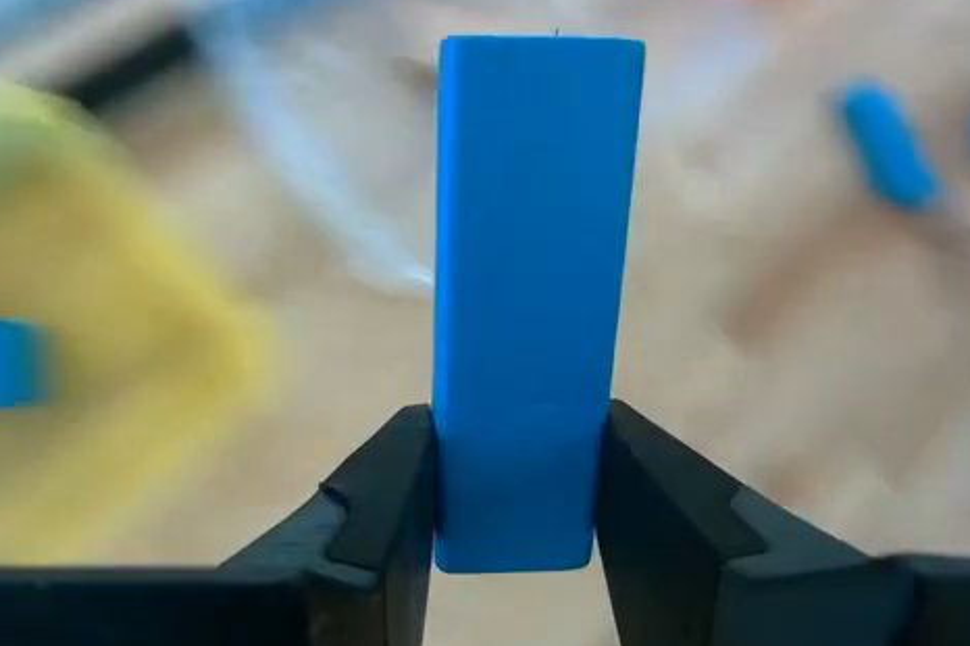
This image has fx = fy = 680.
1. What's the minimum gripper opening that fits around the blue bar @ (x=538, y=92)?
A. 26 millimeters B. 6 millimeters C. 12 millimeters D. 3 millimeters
A
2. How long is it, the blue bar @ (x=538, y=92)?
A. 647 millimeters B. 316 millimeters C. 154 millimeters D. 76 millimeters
D
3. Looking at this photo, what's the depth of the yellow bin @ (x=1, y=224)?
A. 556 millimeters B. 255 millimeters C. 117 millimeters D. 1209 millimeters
B
